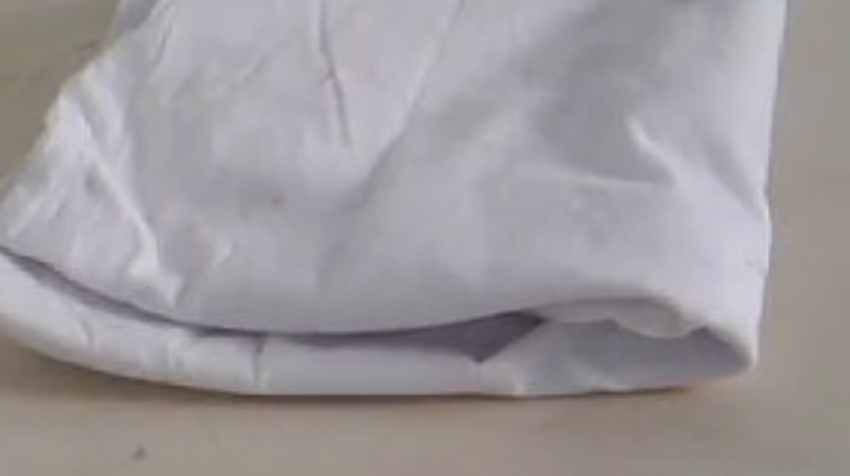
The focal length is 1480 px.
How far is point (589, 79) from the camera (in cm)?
42.1
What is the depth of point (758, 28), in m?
0.42
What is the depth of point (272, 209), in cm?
42.8
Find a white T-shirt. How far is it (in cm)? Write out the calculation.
Position in the image: (420, 122)
Edges: (57, 91), (775, 99)
Apparent size = √((775 - 57)² + (99 - 91)²) = 718 px
Physical size ≈ 21.1 cm
Depth = focal length × physical size / apparent size = 1480 × 21.1 / 718 = 43.5 cm
